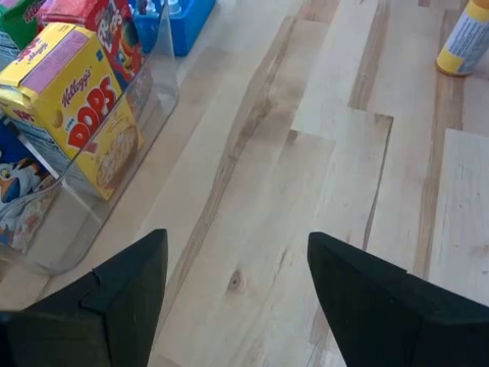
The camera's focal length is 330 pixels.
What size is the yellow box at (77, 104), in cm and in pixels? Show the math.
True size: about 12.4 cm
Opposite edges: (28, 48), (129, 164)
Apparent size = sqrt((129 - 28)^2 + (164 - 48)^2) = 154 px
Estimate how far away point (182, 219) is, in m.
0.281
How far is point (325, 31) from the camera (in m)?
0.385
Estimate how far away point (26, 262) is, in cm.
26.9
